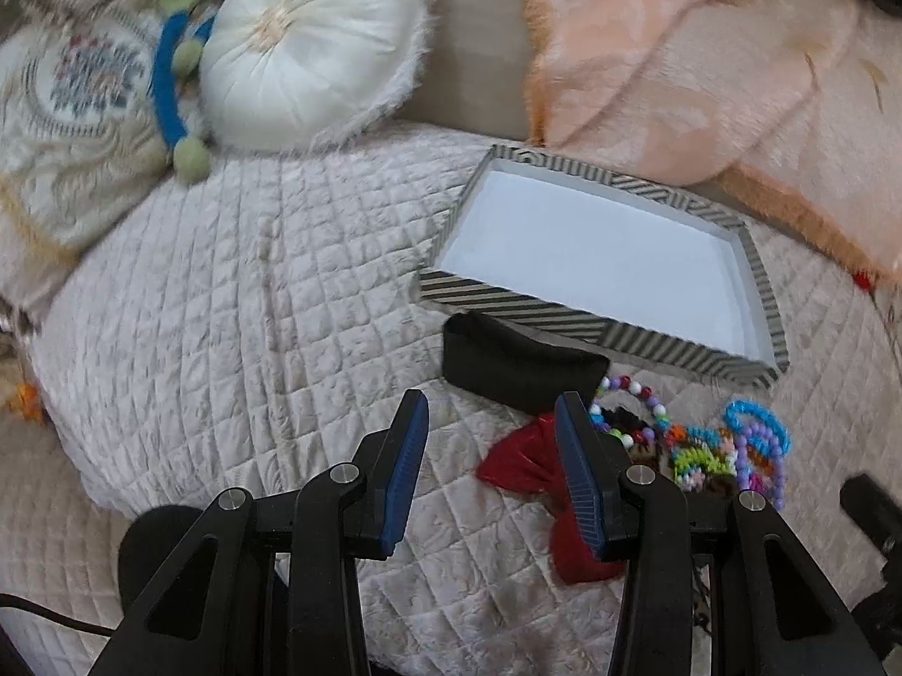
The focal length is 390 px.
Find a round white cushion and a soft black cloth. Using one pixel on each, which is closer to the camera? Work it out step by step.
Round white cushion: at (314, 47), depth: about 37.2 cm
Soft black cloth: at (492, 360), depth: about 23.7 cm
Compare the depths: 23.7 < 37.2
Answer: soft black cloth
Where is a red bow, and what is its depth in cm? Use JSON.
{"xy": [523, 462], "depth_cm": 21.4}
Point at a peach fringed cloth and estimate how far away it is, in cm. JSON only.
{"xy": [690, 58], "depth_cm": 38.1}
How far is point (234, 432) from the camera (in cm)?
21.8
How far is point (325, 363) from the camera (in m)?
0.263
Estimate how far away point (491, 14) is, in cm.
44.1
